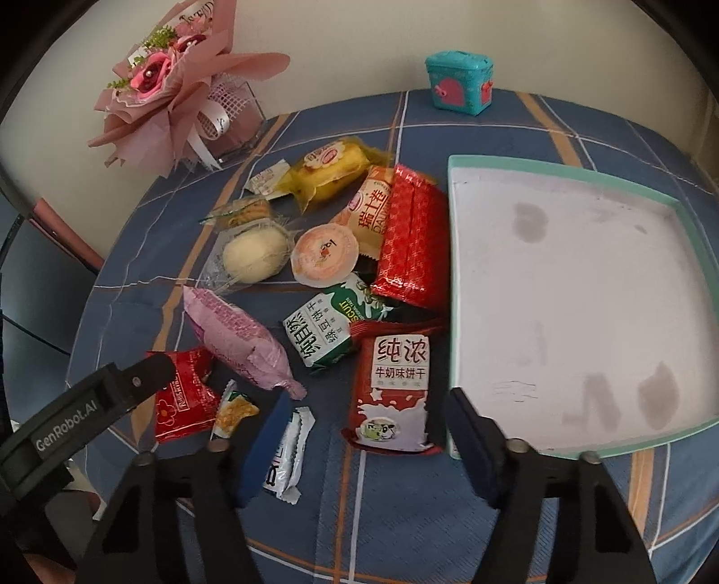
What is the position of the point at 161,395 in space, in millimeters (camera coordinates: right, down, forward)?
(-145, 57, 154)

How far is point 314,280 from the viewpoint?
0.178m

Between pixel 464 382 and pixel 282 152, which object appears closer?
pixel 464 382

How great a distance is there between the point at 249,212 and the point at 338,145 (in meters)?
0.106

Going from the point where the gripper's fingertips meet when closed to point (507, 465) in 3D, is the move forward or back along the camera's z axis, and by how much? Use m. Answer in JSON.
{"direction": "back", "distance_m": 0.064}

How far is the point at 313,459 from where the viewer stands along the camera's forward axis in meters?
0.157

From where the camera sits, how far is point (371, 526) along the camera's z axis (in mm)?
130

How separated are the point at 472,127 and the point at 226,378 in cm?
37.0

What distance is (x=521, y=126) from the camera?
241 millimetres

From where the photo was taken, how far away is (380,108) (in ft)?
1.062

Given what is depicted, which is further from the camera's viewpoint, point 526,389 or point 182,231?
point 182,231

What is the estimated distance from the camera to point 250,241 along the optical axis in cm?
19.5

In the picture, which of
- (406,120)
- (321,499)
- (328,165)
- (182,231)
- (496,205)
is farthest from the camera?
(182,231)

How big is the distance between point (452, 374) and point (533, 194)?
0.188 meters

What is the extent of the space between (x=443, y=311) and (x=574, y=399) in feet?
0.348

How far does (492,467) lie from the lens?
2.54 inches

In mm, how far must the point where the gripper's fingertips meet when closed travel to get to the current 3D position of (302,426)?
53

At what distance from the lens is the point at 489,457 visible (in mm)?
67

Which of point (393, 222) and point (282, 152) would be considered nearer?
point (393, 222)

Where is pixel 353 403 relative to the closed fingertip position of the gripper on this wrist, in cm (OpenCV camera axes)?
(-0.7, 1.2, 1.8)

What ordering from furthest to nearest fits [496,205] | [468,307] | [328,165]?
1. [328,165]
2. [496,205]
3. [468,307]

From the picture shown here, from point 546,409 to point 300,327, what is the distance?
0.163 m

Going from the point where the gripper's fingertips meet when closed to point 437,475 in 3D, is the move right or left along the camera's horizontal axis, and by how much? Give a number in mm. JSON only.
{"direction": "right", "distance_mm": 41}

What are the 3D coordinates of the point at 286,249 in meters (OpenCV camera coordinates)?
(-0.060, -0.052, 0.201)

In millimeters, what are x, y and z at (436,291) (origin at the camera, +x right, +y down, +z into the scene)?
(45, -16, 168)

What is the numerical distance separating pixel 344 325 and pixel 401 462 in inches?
3.51

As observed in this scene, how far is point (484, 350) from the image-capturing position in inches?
6.29
